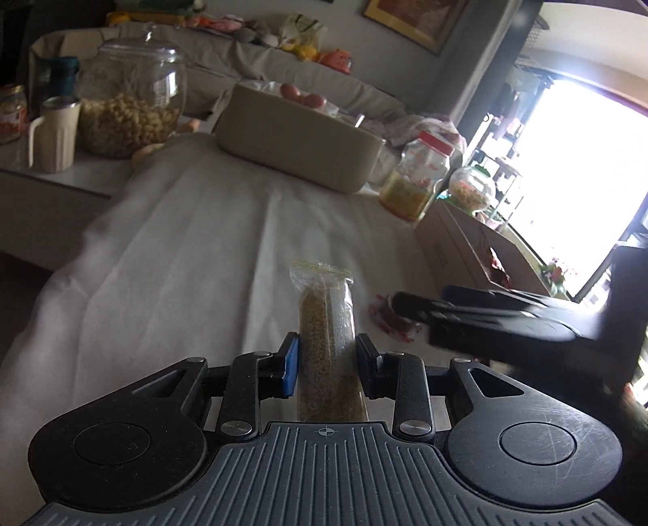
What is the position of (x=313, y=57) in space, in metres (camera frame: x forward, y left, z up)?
(1.698, 0.066, 1.432)

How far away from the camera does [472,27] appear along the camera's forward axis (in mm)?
1521

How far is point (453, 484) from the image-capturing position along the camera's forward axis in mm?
42

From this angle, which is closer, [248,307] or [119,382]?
[119,382]

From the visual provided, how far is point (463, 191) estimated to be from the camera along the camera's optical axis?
469mm

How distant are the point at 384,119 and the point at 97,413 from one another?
2185 millimetres

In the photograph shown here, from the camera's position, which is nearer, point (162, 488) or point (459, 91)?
point (162, 488)

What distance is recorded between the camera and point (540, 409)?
0.057 meters

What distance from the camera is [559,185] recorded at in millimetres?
2287

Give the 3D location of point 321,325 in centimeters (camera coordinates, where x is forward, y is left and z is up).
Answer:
(13.0, 0.1, -2.5)

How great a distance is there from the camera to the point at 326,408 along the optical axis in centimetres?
11.0

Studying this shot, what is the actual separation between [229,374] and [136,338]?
10.9 centimetres

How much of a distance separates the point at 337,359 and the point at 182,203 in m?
0.230

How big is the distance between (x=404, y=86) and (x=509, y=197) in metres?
1.941

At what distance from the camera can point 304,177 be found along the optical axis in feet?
1.383

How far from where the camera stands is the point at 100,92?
16.69 inches

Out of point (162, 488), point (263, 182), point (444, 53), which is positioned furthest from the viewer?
point (444, 53)
